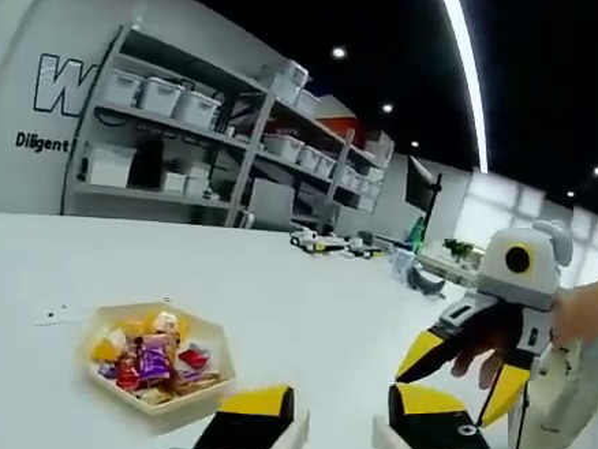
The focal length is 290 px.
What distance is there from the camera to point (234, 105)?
279.1cm

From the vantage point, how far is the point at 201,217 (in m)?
2.887

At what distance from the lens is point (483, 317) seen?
0.200m

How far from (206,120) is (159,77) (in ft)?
2.493

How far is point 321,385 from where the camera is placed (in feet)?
1.186

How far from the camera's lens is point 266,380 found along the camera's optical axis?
1.134 feet

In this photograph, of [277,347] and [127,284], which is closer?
[277,347]

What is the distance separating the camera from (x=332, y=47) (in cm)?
301.6

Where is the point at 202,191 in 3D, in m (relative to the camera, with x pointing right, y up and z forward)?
(-0.886, 0.313, 2.545)

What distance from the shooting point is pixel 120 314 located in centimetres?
34.2

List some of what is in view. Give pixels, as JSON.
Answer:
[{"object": "white table", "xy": [19, 384]}]

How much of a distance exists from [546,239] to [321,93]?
424.8 centimetres

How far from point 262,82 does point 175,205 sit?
1.468 m

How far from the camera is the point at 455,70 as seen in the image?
2.624 metres

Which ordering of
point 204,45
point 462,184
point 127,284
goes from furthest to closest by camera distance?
1. point 462,184
2. point 204,45
3. point 127,284

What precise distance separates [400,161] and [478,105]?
2.560 metres

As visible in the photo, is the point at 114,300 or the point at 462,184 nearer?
the point at 114,300

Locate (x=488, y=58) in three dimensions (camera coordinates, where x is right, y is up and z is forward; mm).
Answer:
(1808, 1794, 2108)
